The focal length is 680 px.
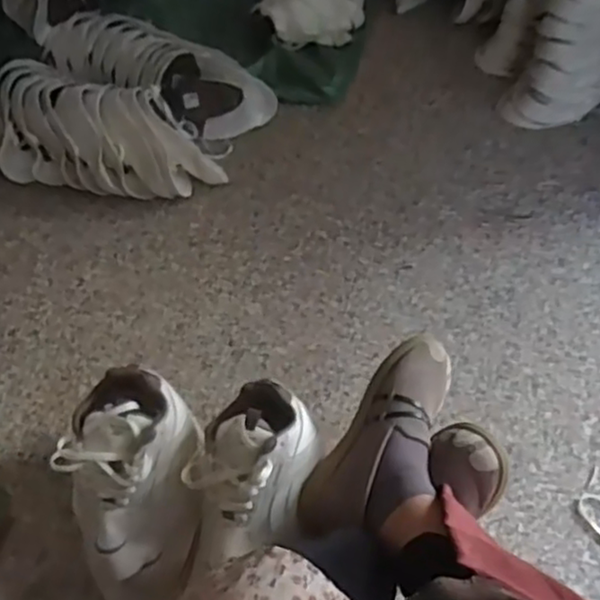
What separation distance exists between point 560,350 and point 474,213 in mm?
305

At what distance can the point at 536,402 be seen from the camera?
93.9cm

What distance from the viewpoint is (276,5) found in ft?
4.773

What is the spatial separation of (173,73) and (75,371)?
63.1 cm

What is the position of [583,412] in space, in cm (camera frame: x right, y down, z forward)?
(38.4, 15.3, 93.0)

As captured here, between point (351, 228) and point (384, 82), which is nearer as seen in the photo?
point (351, 228)

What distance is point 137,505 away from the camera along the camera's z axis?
0.754 metres

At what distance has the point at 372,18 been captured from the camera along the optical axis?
1631mm

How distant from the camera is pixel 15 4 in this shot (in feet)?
5.113

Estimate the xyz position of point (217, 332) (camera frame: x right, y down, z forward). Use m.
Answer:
(-0.125, 0.050, 1.028)

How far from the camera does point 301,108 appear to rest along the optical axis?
54.63 inches

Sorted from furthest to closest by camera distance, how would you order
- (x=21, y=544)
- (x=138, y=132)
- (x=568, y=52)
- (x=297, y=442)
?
(x=568, y=52) > (x=138, y=132) > (x=21, y=544) > (x=297, y=442)

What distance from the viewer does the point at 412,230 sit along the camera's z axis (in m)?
1.165

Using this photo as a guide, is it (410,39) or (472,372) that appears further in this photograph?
(410,39)

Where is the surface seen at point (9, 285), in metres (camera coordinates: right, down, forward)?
(-0.475, -0.024, 1.097)

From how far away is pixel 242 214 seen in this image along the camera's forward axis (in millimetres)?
1197

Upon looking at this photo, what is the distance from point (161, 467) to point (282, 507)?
14.3 cm

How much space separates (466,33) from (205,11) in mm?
635

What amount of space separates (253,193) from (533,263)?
49.5 centimetres

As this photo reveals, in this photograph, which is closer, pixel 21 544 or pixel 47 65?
pixel 21 544

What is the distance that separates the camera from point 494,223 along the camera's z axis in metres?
1.181

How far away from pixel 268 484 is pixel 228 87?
0.854 meters

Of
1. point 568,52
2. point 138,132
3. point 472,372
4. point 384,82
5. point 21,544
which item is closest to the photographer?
point 21,544
